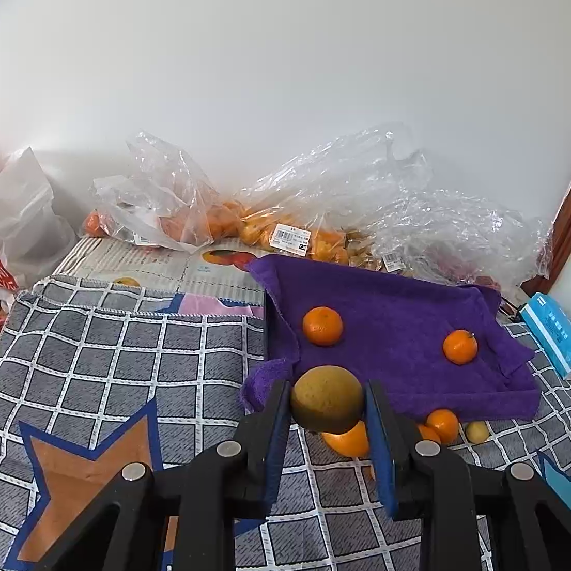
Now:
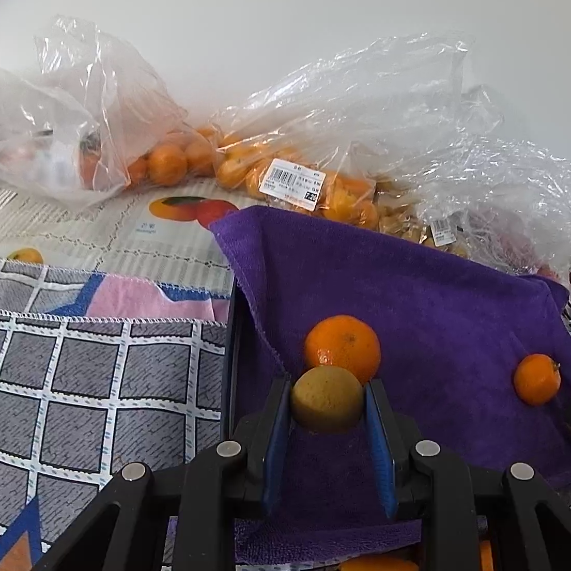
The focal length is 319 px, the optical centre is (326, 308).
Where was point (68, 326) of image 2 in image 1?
[168, 318]
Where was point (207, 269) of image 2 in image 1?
[244, 291]
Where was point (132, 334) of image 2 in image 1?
[207, 321]
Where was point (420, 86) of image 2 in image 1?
[369, 164]
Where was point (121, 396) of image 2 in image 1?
[206, 347]
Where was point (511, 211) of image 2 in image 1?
[440, 240]
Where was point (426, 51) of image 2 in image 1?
[368, 142]
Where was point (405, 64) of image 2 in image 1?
[356, 152]
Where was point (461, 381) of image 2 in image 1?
[402, 347]
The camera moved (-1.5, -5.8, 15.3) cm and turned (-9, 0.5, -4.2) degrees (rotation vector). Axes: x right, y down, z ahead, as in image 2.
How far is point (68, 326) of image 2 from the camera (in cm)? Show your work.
In image 1: (168, 318)
Lens distortion: too large to triangulate
Estimated depth ≈ 13.7 cm
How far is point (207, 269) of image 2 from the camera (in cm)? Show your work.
In image 1: (244, 291)
Lens distortion: too large to triangulate
Estimated depth ≈ 20.5 cm
